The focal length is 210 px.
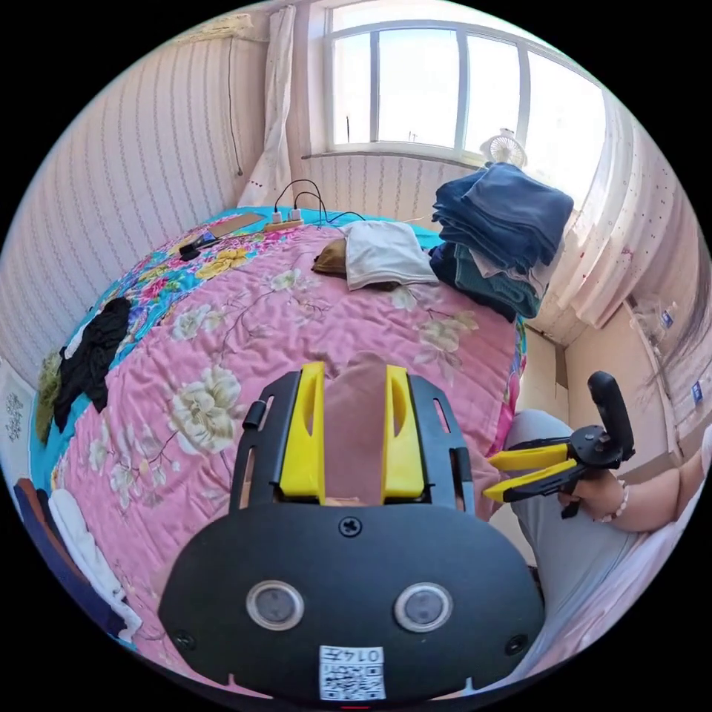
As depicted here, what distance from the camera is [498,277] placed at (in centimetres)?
36.7

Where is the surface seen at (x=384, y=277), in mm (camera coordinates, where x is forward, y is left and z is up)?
(453, -61, 199)

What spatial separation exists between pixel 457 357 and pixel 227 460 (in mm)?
413

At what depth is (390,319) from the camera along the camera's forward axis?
40.8 centimetres

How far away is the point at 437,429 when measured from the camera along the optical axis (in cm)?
8.1

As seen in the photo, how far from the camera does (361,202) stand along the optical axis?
3.938 feet

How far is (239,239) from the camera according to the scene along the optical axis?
0.731 metres

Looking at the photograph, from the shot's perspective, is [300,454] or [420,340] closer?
[300,454]

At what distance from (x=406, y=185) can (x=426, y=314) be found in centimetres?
117.0

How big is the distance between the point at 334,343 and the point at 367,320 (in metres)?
0.084

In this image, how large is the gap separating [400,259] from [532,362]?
3.901 feet

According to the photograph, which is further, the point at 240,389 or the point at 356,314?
the point at 356,314

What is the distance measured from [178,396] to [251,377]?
0.534ft

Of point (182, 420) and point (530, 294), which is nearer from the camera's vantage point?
point (182, 420)

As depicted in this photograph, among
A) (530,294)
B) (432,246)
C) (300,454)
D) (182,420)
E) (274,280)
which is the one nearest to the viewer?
(300,454)

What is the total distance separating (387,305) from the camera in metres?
0.432

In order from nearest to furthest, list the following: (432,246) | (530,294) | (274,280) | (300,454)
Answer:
(300,454), (530,294), (274,280), (432,246)

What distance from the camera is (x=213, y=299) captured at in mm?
454

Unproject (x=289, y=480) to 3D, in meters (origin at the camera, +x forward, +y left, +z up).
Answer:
(0.062, 0.023, -0.039)

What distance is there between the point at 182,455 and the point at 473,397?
0.492 meters

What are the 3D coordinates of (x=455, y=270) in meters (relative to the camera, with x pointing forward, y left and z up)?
(0.458, -0.242, 0.235)

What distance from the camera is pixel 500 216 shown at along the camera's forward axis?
288mm

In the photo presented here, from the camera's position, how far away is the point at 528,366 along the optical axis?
1048mm
